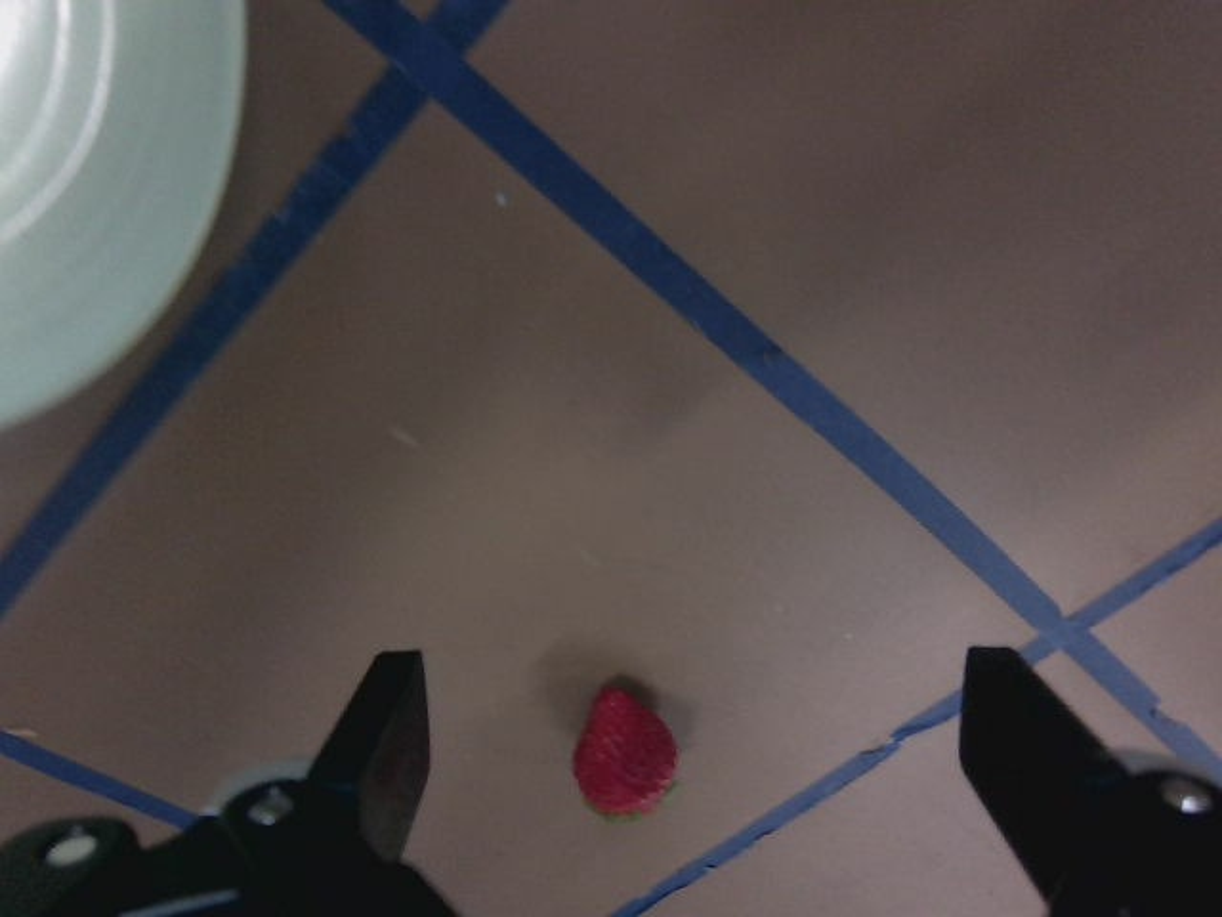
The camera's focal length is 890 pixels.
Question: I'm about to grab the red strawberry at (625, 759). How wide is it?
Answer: 0.029m

